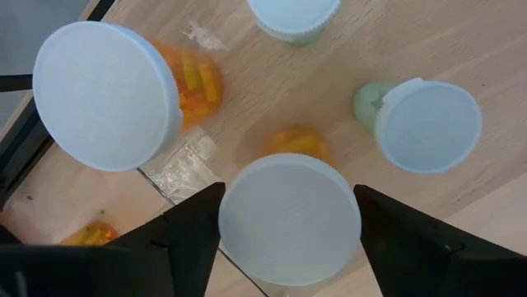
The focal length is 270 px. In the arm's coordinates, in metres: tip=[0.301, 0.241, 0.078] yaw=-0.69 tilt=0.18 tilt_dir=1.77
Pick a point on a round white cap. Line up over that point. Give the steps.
Round white cap: at (290, 219)
Going straight down, the gripper lands at: (290, 197)
Offset right in the image ≈ 0.001 m
Offset up in the image ≈ 0.005 m, ignoring height (the point only appears below the landing spot because of the viewpoint)
Image right, in the arm's axes = (cos(yaw), sin(yaw)) = (cos(-0.69), sin(-0.69)) = (0.771, -0.637)
Image up, in the arm's axes = (-sin(yaw), cos(yaw)) = (0.637, 0.771)
Move = offset right * image right + offset up * image up = 0.001 * (0.771, -0.637) + 0.005 * (0.637, 0.771) = (0.004, 0.003) m
New position = tip + move = (0.301, 0.241) + (0.004, 0.003) = (0.305, 0.244) m
Distance to move = sqrt(0.004^2 + 0.003^2) = 0.005 m
Lined up before moving (within 0.02 m)? 0.005 < 0.02, so yes
